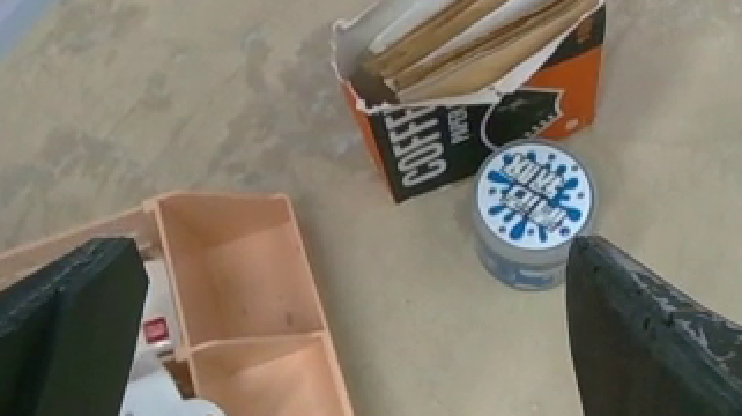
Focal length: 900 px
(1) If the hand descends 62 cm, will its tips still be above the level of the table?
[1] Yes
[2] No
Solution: 2
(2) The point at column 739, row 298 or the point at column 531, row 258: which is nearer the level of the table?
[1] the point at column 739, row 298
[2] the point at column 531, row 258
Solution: 1
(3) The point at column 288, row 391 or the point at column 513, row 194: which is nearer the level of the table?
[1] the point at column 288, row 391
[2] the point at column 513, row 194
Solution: 1
